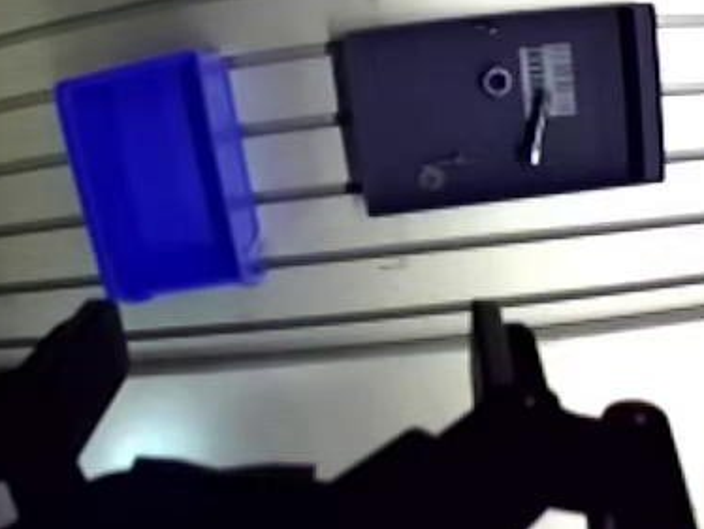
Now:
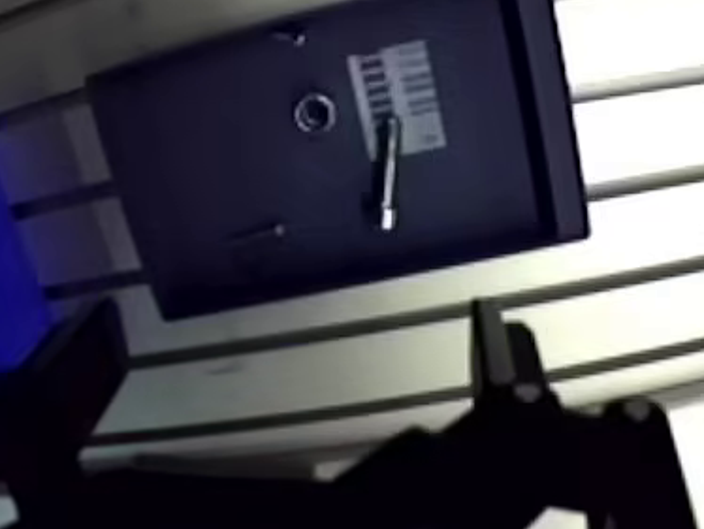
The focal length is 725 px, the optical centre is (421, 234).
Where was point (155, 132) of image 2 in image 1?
[378, 81]
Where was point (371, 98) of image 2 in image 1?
[532, 77]
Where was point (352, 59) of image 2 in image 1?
[523, 49]
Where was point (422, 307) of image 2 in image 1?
[541, 227]
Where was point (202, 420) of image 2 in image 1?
[363, 307]
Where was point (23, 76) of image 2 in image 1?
[273, 28]
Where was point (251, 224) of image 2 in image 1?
[438, 154]
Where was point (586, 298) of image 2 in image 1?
[652, 231]
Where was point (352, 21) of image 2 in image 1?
[527, 25]
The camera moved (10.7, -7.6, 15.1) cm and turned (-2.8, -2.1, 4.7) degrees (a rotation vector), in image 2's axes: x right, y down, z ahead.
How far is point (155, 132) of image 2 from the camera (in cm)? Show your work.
Same point in image 1: (378, 81)
Lens distortion: too large to triangulate
Depth ~ 32.8 cm
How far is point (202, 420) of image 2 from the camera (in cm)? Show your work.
Same point in image 1: (363, 307)
Lens distortion: too large to triangulate
Depth ~ 39.4 cm
